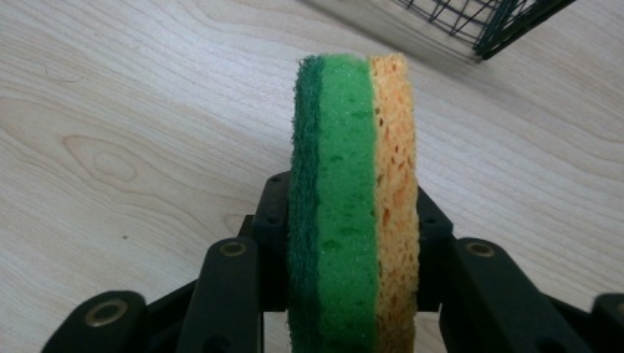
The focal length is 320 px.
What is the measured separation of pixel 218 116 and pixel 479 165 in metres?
0.139

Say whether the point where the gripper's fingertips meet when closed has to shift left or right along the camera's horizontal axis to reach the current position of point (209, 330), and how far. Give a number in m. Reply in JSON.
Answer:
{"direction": "left", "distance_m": 0.025}

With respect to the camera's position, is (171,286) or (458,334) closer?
(458,334)

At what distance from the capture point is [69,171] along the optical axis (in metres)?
0.172

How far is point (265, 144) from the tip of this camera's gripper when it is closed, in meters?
0.070

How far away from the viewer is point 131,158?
171mm

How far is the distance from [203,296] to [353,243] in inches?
1.17

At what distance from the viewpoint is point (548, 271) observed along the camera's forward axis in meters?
0.165

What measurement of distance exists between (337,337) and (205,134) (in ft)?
0.443

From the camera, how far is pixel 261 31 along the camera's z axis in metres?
0.170

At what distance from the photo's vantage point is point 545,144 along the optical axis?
0.542ft

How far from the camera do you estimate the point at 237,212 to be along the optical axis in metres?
0.169

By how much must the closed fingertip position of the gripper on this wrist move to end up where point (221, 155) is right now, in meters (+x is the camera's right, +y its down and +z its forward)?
(-0.056, -0.018, 0.057)

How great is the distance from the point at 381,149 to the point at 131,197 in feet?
0.503

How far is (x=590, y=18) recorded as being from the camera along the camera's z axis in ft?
0.540

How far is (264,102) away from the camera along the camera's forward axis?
16.9 centimetres

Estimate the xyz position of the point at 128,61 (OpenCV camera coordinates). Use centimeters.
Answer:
(-9.9, -6.2, 17.2)

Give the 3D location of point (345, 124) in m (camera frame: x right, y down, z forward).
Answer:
(0.007, -0.011, 0.066)

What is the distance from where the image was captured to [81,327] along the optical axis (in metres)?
0.052

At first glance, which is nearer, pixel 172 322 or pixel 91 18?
pixel 172 322

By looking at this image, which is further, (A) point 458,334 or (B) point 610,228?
(B) point 610,228

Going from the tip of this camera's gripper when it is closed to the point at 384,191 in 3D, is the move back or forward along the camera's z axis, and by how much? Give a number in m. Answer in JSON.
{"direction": "back", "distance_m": 0.047}

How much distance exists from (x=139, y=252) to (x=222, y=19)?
0.434ft

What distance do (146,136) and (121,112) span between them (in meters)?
0.019

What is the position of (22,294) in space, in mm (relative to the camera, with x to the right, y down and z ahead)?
(-156, 64, 172)
